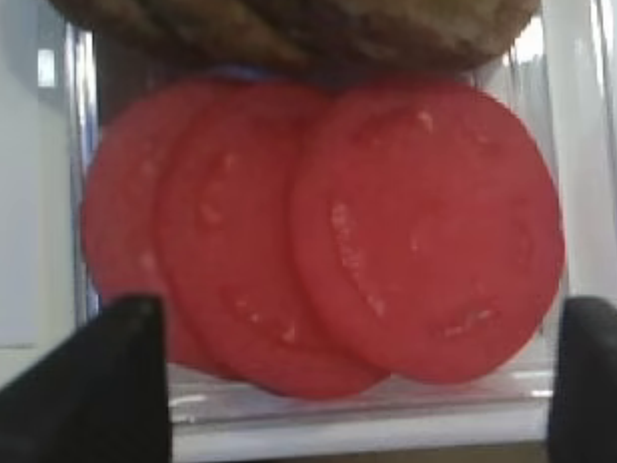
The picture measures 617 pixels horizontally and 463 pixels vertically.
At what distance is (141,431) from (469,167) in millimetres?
166

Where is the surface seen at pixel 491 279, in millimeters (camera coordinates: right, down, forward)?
(49, 13, 258)

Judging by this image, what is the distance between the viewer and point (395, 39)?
9.10 inches

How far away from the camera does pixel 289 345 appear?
0.24m

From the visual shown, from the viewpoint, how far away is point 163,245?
22.9 cm

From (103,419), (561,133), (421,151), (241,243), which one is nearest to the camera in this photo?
(103,419)

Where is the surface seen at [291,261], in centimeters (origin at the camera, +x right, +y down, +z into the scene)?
(-0.4, 0.7, 23.8)

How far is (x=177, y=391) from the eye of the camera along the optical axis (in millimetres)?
276

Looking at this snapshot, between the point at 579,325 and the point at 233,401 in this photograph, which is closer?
the point at 579,325

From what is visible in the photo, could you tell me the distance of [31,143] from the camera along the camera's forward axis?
284 millimetres

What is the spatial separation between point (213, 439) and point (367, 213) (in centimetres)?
8.1

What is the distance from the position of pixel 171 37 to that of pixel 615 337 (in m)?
0.16

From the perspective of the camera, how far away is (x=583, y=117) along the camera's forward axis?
0.28m

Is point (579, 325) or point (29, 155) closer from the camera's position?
point (579, 325)

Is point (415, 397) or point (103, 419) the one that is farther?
point (415, 397)

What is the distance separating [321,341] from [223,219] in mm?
38

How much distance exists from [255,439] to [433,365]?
6.0cm

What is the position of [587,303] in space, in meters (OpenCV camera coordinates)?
(0.033, 0.009, 0.116)

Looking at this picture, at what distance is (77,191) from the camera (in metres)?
0.28

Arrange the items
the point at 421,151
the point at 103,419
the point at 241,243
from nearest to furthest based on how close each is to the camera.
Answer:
the point at 103,419
the point at 241,243
the point at 421,151

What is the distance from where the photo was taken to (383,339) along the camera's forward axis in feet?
0.79

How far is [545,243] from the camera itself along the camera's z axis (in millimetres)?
266

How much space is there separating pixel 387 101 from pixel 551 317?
3.07 inches
